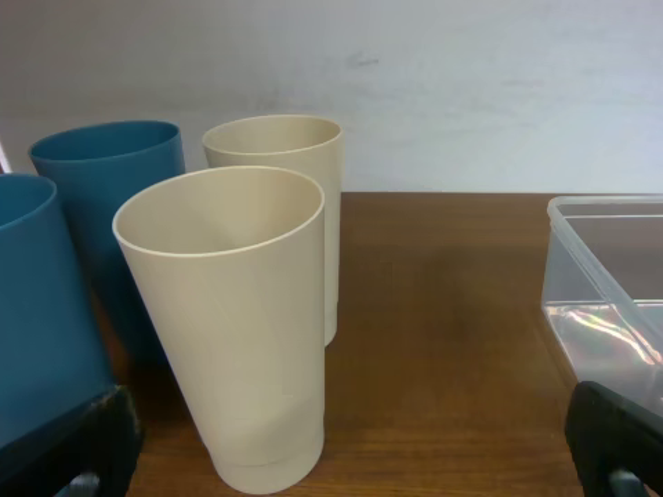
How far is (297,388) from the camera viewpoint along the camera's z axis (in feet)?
0.71

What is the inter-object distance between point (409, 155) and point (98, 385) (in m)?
0.47

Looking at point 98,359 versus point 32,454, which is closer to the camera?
point 32,454

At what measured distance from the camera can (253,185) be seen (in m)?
0.24

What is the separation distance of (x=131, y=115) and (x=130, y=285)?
0.40 meters

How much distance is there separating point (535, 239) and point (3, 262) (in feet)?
1.55

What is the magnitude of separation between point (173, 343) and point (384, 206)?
426mm

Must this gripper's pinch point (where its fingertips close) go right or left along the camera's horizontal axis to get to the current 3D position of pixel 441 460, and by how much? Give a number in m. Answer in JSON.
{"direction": "right", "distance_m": 0.062}

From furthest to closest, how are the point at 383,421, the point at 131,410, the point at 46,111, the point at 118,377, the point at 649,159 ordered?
the point at 46,111 > the point at 649,159 > the point at 118,377 > the point at 383,421 > the point at 131,410

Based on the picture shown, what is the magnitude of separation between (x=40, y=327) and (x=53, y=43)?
516 millimetres

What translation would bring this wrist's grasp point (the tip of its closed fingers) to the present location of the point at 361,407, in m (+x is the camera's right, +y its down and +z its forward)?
(0.016, 0.076, 0.212)

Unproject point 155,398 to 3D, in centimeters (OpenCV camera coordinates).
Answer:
(-12.5, 10.7, 32.6)

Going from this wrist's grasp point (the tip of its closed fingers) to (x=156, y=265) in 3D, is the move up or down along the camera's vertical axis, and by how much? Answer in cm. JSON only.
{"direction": "up", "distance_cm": 2.8}

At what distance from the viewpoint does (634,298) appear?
1.247ft

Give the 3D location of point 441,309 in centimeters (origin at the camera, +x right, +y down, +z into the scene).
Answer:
(9.8, 5.5, 39.3)

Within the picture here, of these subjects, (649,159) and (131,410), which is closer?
(131,410)

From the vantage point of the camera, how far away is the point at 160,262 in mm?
166

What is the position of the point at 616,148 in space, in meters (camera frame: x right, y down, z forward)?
(0.378, -0.133, 0.569)

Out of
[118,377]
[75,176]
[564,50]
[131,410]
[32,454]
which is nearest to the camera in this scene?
[32,454]

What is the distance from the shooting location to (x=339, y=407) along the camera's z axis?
0.31m

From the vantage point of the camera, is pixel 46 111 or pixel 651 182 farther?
pixel 46 111

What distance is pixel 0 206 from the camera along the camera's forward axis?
0.826 feet

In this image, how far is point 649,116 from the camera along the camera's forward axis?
543 mm

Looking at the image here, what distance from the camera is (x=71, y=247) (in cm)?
23.2

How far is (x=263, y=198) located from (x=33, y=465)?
18.4cm

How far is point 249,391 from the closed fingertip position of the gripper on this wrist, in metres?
0.12

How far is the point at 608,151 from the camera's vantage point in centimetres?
57.1
